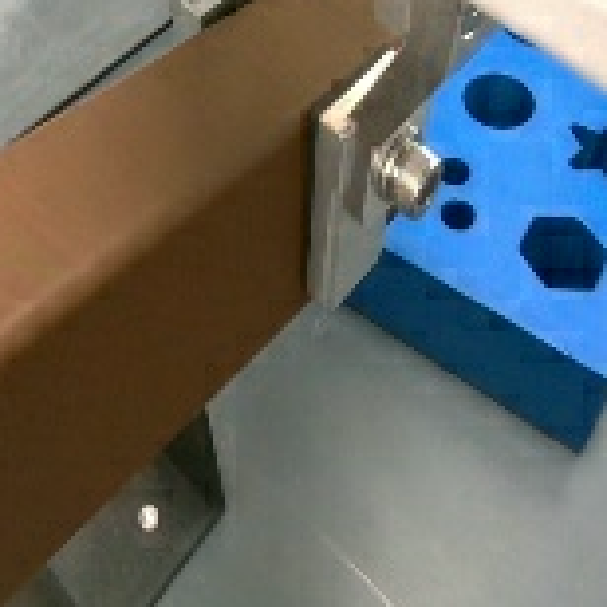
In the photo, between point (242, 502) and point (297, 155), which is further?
point (242, 502)

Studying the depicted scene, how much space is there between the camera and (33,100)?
46.5cm

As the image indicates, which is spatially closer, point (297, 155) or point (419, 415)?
point (297, 155)

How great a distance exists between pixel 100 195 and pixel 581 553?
0.912ft

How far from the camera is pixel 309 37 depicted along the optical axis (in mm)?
133

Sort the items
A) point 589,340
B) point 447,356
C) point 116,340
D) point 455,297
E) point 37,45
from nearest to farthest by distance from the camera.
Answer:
point 116,340, point 589,340, point 455,297, point 447,356, point 37,45

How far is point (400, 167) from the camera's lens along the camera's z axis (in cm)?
12.2

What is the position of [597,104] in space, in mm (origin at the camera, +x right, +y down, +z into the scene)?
(175, -89, 384)

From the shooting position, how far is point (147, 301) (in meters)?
0.103

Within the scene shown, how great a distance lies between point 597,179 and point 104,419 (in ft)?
1.053

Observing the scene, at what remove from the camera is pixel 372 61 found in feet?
0.418

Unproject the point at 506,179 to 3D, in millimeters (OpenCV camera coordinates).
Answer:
(113, -52, 354)

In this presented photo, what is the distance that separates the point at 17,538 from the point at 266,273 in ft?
0.196

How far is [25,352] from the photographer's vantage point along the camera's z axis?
0.088m

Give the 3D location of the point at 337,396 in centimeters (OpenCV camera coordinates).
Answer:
(1.8, 3.9, 34.5)

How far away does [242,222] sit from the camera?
0.114 meters

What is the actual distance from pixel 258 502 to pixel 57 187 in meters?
0.232

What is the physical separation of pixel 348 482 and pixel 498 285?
0.349ft

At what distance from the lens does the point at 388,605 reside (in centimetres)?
28.8

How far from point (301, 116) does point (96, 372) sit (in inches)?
2.04

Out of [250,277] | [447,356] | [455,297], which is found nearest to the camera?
[250,277]

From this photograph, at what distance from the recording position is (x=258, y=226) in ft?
0.388

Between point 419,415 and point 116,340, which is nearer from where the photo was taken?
point 116,340
